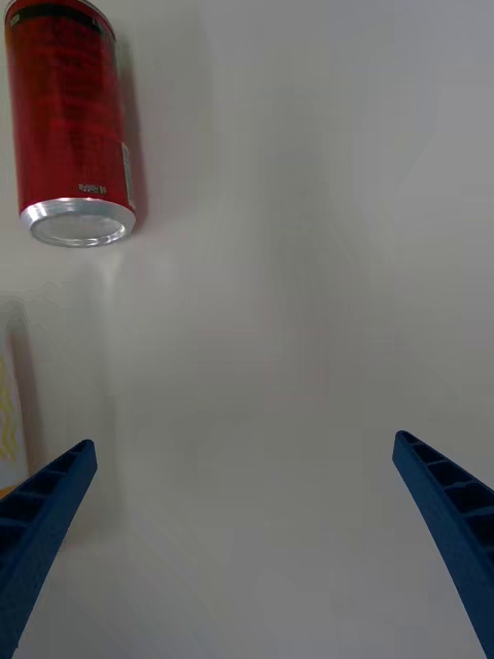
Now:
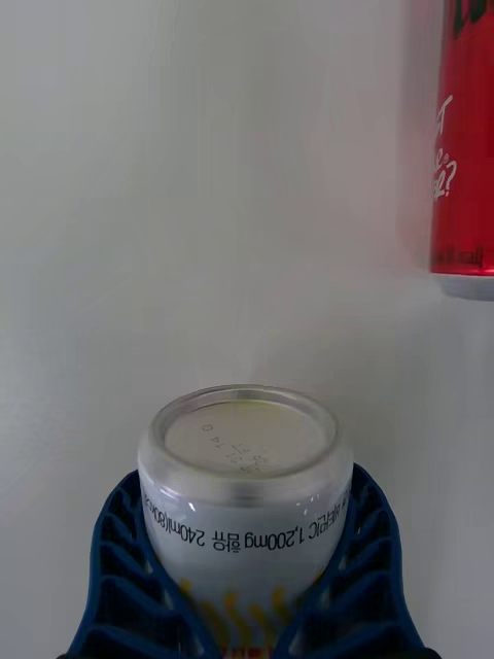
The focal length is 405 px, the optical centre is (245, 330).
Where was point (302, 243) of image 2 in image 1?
[15, 240]
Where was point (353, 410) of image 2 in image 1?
[50, 331]
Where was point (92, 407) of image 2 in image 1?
out of view
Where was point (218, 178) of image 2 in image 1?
out of view
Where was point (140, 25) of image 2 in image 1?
out of view
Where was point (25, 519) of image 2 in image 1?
out of view
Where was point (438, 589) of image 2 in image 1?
[119, 452]
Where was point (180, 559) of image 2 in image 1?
out of view
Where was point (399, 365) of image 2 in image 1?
[72, 298]
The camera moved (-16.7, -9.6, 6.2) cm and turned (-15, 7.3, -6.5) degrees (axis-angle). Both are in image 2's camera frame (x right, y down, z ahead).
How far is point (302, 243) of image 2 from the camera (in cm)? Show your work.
Match in image 1: (15, 240)
Lens distortion: small
Without the rotation = (15, 240) rotated by (15, -7.3, 6.5) degrees = (-71, 68)
Parallax in x = -71 − 302 = -373 px
Pixels from centre = -71 − 245 = -316 px
Depth = (focal length × move right − pixels from centre × move ahead) ÷ parallax = (405 × (-16.7) − (-316) × 6.2) ÷ (-373) = (-6763.5 − (-1959.2)) ÷ (-373) = -4804.3 ÷ (-373) = 12.9 cm
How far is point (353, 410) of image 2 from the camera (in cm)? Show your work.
Match in image 1: (50, 331)
Lens distortion: small
Without the rotation = (50, 331) rotated by (15, -7.3, 6.5) degrees = (-21, 190)
Parallax in x = -21 − 353 = -374 px
Pixels from centre = -21 − 245 = -266 px
Depth = (focal length × move right − pixels from centre × move ahead) ÷ parallax = (405 × (-16.7) − (-266) × 6.2) ÷ (-374) = (-6763.5 − (-1649.2)) ÷ (-374) = -5114.3 ÷ (-374) = 13.7 cm
